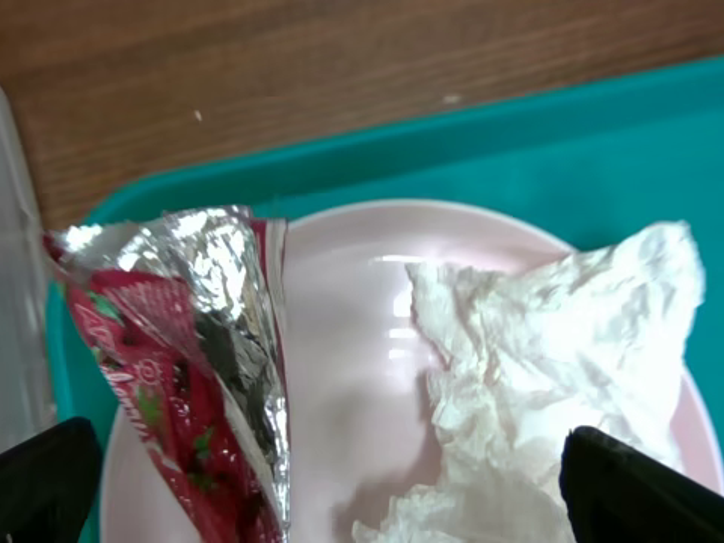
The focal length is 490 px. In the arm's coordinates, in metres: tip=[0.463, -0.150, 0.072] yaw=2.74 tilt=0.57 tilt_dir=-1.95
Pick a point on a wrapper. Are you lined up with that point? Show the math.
Wrapper: pixel (172, 278)
Spot straight below the gripper: (333, 399)
Gap right in the image ≈ -0.040 m
Gap up in the image ≈ 0.034 m
Image right, in the arm's axes = (cos(yaw), sin(yaw)) = (cos(2.74), sin(2.74)) = (-0.920, 0.391)
Image up, in the arm's axes = (-sin(yaw), cos(yaw)) = (-0.391, -0.920)
Move = gap right * image right + gap up * image up = -0.040 * (-0.920, 0.391) + 0.034 * (-0.391, -0.920) = (0.024, -0.047) m
Goal = tip + move = (0.463, -0.150) + (0.024, -0.047) = (0.487, -0.197) m
Distance to move = sqrt(0.024^2 + (-0.047)^2) = 0.053 m
Lined up (within 0.02 m)? 0.053 >= 0.02, so no
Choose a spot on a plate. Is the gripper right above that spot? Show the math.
Plate: pixel (359, 362)
Spot straight below the gripper: (333, 399)
Gap right in the image ≈ 0.008 m
Gap up in the image ≈ 0.011 m
Image right, in the arm's axes = (cos(yaw), sin(yaw)) = (cos(2.74), sin(2.74)) = (-0.920, 0.391)
Image up, in the arm's axes = (-sin(yaw), cos(yaw)) = (-0.391, -0.920)
Move = gap right * image right + gap up * image up = 0.008 * (-0.920, 0.391) + 0.011 * (-0.391, -0.920) = (-0.012, -0.007) m
Goal = tip + move = (0.463, -0.150) + (-0.012, -0.007) = (0.451, -0.157) m
Distance to move = sqrt((-0.012)^2 + (-0.007)^2) = 0.014 m
Lined up (within 0.02 m)? 0.014 < 0.02, so yes
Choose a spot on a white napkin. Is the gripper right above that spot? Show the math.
White napkin: pixel (558, 338)
Spot straight below the gripper: (333, 399)
Gap right in the image ≈ 0.064 m
Gap up in the image ≈ 0.020 m
Image right, in the arm's axes = (cos(yaw), sin(yaw)) = (cos(2.74), sin(2.74)) = (-0.920, 0.391)
Image up, in the arm's axes = (-sin(yaw), cos(yaw)) = (-0.391, -0.920)
Move = gap right * image right + gap up * image up = 0.064 * (-0.920, 0.391) + 0.020 * (-0.391, -0.920) = (-0.067, 0.007) m
Goal = tip + move = (0.463, -0.150) + (-0.067, 0.007) = (0.396, -0.143) m
Distance to move = sqrt((-0.067)^2 + 0.007^2) = 0.067 m
Lined up (within 0.02 m)? 0.067 >= 0.02, so no
